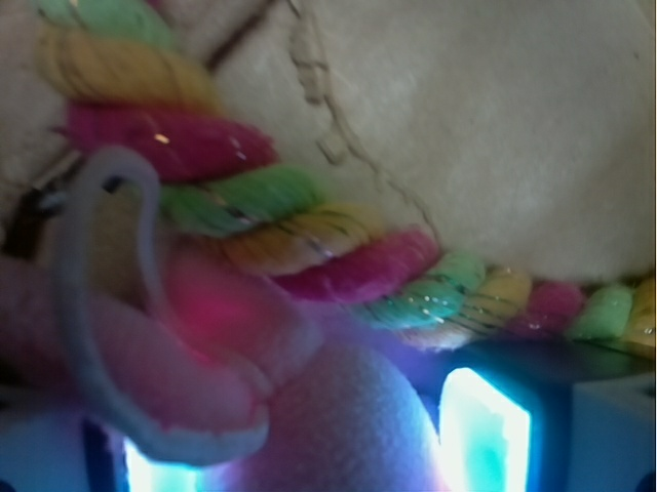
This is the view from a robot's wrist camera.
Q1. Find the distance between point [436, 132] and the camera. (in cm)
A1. 5.4cm

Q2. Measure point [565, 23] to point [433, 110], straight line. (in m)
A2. 0.027m

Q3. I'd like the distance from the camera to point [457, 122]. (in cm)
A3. 5.3cm

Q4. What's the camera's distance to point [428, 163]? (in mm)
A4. 55mm

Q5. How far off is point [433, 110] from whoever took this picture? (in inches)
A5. 2.1in

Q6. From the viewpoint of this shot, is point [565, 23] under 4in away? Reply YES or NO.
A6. YES

